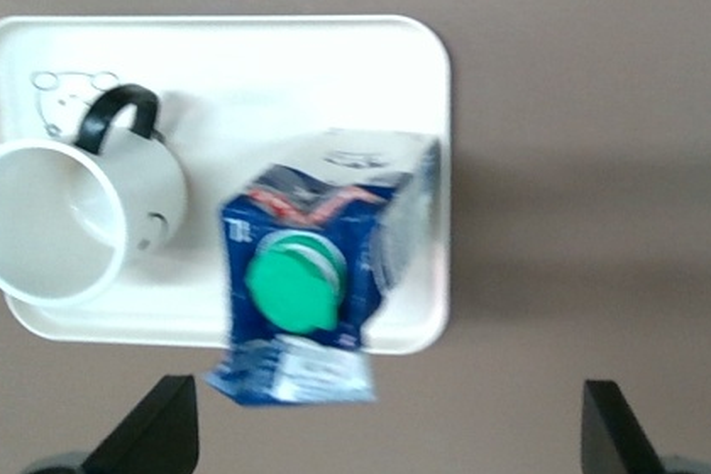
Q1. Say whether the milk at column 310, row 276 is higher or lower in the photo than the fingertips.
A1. higher

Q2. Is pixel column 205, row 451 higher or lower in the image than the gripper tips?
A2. lower

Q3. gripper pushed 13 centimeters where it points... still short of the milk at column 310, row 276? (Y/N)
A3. N

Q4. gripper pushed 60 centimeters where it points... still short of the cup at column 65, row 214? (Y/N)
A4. N

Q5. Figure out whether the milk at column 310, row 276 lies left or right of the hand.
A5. left

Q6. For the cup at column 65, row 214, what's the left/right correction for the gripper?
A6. 230 millimeters left

